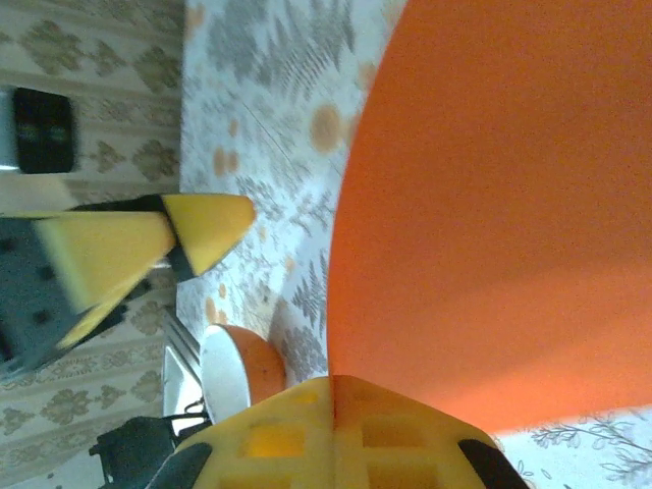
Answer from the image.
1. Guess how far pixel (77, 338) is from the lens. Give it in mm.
It's about 159 mm away.
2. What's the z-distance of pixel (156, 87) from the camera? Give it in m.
Close to 0.623 m.
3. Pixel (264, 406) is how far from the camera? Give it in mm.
I'd estimate 75 mm.
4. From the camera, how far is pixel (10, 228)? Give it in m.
I'd say 0.135 m.
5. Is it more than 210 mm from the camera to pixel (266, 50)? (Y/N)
Y
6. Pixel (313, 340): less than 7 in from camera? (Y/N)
N
